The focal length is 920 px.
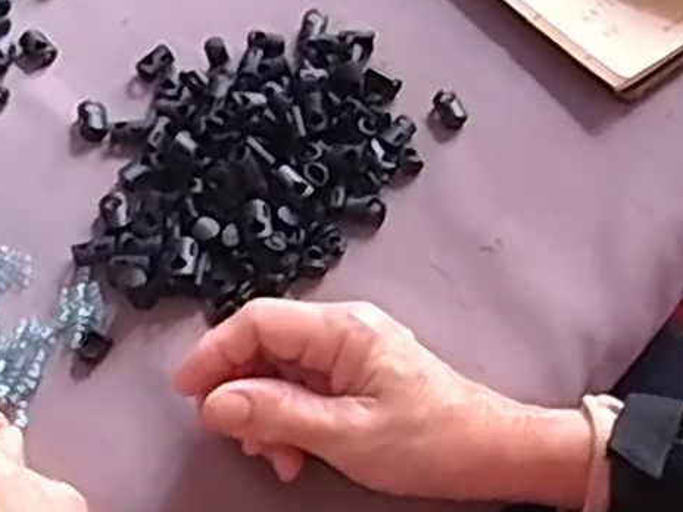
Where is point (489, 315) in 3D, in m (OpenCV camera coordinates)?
(0.069, 0.026, 0.425)

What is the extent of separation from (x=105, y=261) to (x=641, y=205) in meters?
0.255

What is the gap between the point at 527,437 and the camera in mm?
345

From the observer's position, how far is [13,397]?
1.352 feet

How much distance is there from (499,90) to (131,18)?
0.211 meters

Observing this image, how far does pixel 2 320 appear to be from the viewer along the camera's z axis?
1.415 ft

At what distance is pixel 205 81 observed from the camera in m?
0.479

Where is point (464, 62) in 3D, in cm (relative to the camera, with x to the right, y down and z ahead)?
(6.9, -10.7, 49.6)

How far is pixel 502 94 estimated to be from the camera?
483mm

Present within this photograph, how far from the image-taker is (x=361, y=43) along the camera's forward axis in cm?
49.6

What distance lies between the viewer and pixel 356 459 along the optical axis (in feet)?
1.113

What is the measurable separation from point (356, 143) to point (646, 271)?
0.153 m

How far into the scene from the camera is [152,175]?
1.478ft

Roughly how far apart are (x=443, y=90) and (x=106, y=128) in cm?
17.3

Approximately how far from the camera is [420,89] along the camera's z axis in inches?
19.27

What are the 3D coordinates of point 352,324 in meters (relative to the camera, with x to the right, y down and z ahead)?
(0.006, 0.024, 0.350)

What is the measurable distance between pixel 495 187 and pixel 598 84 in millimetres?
83

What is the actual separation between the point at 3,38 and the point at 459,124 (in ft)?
0.810
